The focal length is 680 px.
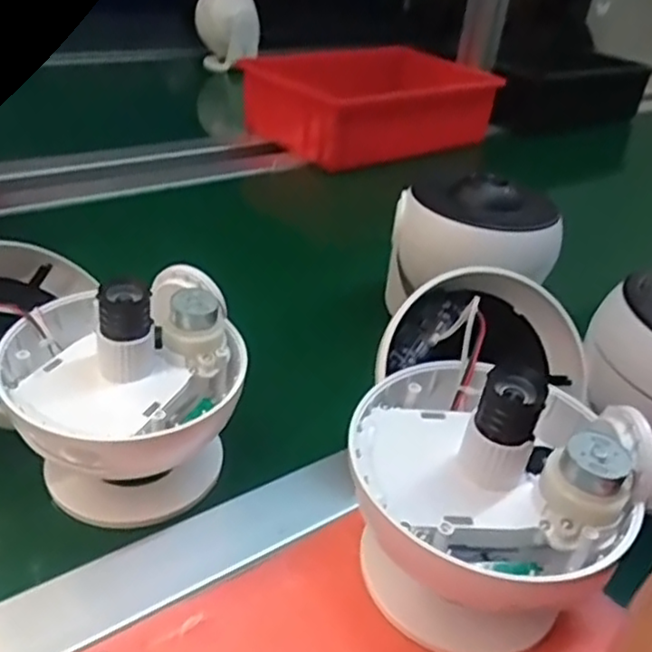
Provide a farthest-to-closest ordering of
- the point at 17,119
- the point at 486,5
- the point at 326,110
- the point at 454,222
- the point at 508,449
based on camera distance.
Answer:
the point at 17,119, the point at 486,5, the point at 326,110, the point at 454,222, the point at 508,449

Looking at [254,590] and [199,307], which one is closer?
[254,590]

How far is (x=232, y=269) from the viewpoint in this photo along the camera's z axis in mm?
782

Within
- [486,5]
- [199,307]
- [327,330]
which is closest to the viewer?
[199,307]

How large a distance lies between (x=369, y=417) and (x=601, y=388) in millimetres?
140

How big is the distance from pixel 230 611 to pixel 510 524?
0.410 ft

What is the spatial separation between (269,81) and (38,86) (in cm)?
92.3

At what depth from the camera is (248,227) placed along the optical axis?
804mm

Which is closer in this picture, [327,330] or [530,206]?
[530,206]

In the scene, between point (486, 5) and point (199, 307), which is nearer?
point (199, 307)

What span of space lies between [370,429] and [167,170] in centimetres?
57.3

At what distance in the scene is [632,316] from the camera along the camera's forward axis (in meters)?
0.35

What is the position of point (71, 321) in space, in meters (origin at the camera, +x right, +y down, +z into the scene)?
(-0.140, -0.003, 0.374)

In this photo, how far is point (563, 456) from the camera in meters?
0.26

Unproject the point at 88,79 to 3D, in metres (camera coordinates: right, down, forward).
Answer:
(-0.540, -0.560, 1.545)

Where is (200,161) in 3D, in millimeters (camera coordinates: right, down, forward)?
(-150, -196, 811)

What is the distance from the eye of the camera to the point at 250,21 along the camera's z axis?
1.10m

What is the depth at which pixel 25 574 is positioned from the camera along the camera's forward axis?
0.40 m

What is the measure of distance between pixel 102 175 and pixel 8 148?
0.94m

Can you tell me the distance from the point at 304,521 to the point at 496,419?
12.7 cm

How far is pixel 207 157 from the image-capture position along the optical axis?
0.83 metres

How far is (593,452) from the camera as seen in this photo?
0.842 feet

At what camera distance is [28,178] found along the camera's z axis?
0.71 m
